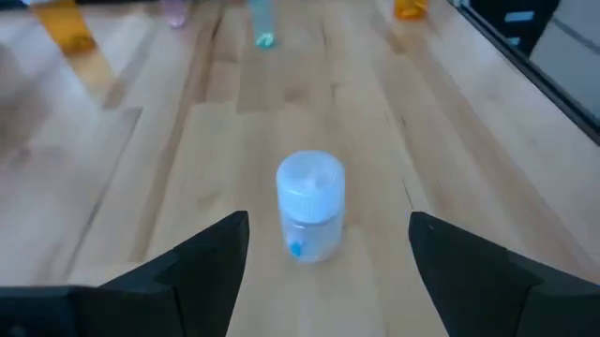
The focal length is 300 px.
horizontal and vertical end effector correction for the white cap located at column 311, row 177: Left: 0.6 cm and up: 0.6 cm
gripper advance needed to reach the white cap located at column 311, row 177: 3.2 cm
